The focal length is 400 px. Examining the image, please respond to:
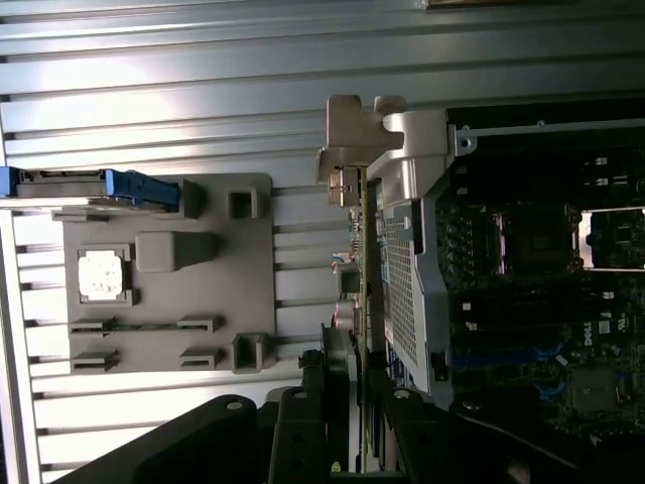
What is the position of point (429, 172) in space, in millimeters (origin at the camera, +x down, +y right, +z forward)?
(-48, 71, 258)

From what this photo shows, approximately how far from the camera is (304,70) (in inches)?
16.42

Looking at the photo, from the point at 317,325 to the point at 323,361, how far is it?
0.29 m

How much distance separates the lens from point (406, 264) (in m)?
0.30

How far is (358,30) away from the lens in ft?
1.36

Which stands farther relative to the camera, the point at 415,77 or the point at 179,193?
the point at 415,77

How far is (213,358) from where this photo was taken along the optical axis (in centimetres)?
39.7

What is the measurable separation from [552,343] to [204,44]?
1.585 ft

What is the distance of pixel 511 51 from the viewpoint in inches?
16.42

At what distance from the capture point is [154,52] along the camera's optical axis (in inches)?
16.35

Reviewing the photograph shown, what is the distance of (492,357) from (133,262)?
0.39 metres

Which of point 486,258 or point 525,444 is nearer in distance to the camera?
point 525,444

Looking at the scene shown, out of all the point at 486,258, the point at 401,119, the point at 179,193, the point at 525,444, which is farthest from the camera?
the point at 486,258

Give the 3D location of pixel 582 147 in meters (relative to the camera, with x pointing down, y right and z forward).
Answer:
(-0.099, 0.259, 0.390)

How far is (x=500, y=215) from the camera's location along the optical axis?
405 millimetres

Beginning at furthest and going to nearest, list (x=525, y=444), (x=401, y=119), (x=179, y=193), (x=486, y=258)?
(x=486, y=258) > (x=179, y=193) > (x=401, y=119) > (x=525, y=444)

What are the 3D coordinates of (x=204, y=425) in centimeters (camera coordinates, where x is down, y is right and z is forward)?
(4.1, -2.7, 9.0)

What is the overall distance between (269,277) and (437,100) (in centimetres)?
25.9

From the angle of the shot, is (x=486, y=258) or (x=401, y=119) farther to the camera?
(x=486, y=258)

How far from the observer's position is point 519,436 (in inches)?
3.39

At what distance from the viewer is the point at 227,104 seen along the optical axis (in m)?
0.42

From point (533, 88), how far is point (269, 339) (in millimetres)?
388

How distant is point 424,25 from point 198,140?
0.882ft
